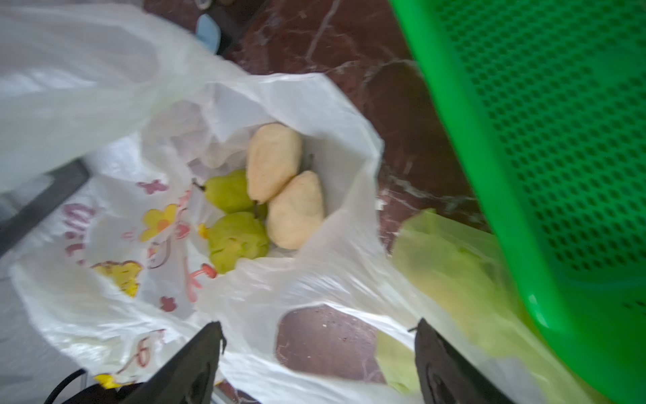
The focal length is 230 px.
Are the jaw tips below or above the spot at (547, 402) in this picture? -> In the picture, the jaw tips are above the spot at (547, 402).
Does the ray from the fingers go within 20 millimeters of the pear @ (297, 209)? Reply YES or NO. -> NO
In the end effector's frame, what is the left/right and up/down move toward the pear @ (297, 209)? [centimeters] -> You'd move 2.2 centimeters left and 2.8 centimeters down.
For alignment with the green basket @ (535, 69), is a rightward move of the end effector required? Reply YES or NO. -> YES
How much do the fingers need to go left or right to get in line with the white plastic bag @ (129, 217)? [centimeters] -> Maybe 14.8 centimeters left.
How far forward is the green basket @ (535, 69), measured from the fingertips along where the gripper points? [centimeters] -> Around 16.7 centimeters forward.
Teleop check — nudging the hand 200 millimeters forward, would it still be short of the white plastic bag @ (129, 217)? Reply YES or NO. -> NO
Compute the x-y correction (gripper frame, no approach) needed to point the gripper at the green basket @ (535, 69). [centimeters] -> It's 19.2 centimeters right and 9.7 centimeters up.
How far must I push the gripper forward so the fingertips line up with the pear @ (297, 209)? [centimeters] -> The pear @ (297, 209) is 15.5 centimeters ahead.
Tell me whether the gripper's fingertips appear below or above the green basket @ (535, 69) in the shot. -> In the shot, the gripper's fingertips are below the green basket @ (535, 69).
